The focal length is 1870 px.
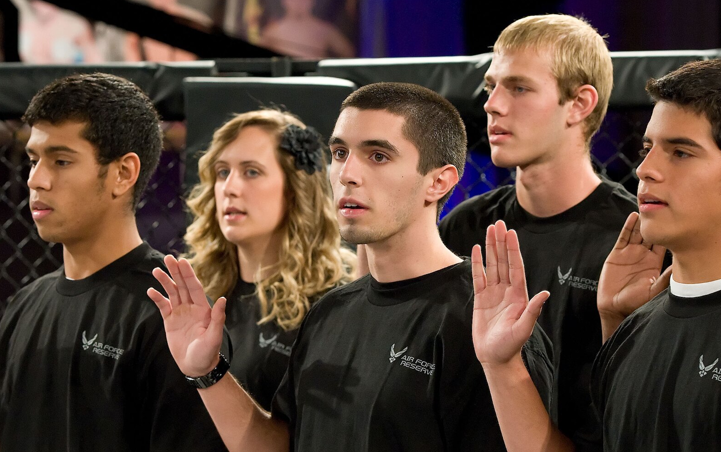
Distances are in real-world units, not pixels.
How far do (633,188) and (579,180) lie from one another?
1818 mm

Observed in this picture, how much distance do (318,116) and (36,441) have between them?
4.83 ft

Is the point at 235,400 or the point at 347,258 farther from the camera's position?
the point at 347,258

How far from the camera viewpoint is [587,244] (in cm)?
418

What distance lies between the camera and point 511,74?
4.31 m

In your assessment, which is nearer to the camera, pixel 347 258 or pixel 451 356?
pixel 451 356

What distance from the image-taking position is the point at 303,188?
4854mm

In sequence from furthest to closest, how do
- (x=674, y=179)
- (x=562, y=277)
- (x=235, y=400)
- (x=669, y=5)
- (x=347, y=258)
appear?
1. (x=669, y=5)
2. (x=347, y=258)
3. (x=562, y=277)
4. (x=235, y=400)
5. (x=674, y=179)

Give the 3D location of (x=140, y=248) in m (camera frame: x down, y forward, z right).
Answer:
(0.05, 3.95, -0.47)

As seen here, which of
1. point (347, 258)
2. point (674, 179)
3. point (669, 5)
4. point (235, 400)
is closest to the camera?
point (674, 179)

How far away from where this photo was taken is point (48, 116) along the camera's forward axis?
3.93m

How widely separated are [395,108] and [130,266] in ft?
2.57

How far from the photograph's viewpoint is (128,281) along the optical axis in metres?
3.82

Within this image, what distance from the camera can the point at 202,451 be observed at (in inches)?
140

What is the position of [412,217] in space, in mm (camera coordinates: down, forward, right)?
(-14, 3309, 92)

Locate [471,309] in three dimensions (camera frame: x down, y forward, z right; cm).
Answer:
(14, 313, 19)

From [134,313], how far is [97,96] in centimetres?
54

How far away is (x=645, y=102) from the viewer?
4547mm

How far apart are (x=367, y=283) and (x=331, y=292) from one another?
0.41ft

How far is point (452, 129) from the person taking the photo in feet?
11.4

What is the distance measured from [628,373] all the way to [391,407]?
0.42 m

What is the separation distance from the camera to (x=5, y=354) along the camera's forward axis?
402 cm
